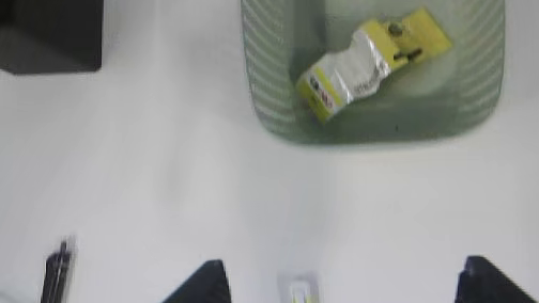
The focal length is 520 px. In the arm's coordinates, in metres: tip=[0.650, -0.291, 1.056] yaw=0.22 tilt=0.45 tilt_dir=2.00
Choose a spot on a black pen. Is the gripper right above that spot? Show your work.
Black pen: pixel (58, 264)
Going straight down, the gripper lands at: (368, 203)
Offset right in the image ≈ -0.229 m
Offset up in the image ≈ -0.043 m
Image right, in the arm's axes = (cos(yaw), sin(yaw)) = (cos(0.22), sin(0.22)) = (0.976, 0.218)
Image up, in the arm's axes = (-sin(yaw), cos(yaw)) = (-0.218, 0.976)
Move = offset right × image right + offset up × image up = -0.229 × (0.976, 0.218) + (-0.043) × (-0.218, 0.976) = (-0.214, -0.092) m
Target = tip + move = (0.650, -0.291) + (-0.214, -0.092) = (0.436, -0.383) m
Distance to move = √((-0.214)² + (-0.092)²) = 0.233 m
Lined up (within 0.02 m)? 0.233 ≥ 0.02, so no
